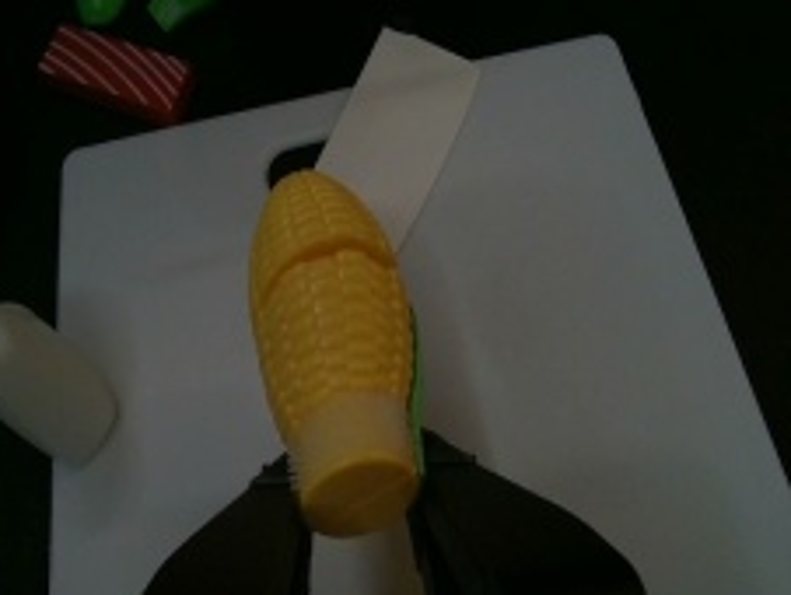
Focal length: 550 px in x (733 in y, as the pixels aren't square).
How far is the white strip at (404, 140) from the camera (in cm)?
25.0
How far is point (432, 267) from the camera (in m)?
0.23
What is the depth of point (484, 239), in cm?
23.5
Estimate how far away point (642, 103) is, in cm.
25.5
